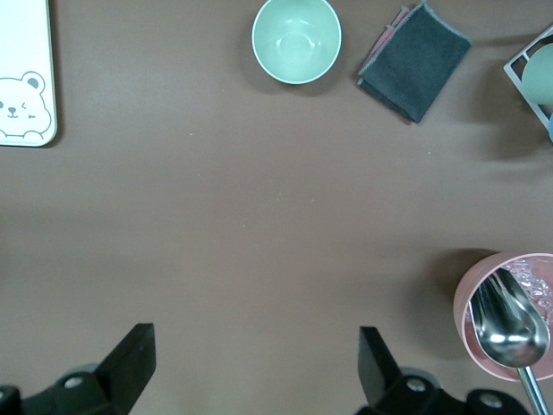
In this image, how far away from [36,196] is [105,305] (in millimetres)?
211

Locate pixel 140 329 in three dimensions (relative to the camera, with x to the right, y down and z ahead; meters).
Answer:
(-0.055, 0.050, 0.142)

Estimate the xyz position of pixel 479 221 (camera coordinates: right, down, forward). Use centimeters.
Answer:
(32.9, 2.3, 55.3)

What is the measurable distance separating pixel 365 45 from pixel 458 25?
0.140 meters

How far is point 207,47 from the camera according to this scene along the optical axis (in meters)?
0.518

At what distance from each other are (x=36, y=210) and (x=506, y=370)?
77.8 cm

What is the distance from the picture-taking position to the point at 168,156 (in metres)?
0.547

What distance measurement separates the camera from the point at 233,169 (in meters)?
0.548

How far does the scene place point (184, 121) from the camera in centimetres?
53.7

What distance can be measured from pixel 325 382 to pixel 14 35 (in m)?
0.743

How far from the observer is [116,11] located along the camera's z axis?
1.682ft

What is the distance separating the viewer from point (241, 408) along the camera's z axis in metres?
0.620

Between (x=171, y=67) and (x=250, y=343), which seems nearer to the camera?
(x=171, y=67)

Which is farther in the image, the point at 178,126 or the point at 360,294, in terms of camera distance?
the point at 360,294

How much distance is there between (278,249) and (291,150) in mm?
160

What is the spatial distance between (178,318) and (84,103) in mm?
379

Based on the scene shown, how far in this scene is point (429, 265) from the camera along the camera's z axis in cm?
56.7

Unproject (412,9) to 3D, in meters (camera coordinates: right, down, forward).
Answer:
(0.200, -0.293, 0.503)

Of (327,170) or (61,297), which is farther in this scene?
(61,297)

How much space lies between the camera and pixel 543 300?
1.756 feet

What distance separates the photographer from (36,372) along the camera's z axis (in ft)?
2.021
